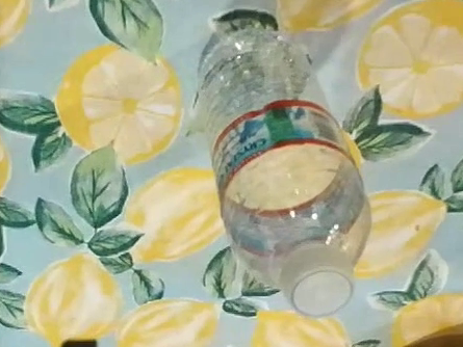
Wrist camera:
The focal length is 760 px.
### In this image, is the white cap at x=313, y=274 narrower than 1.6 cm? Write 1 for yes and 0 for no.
0

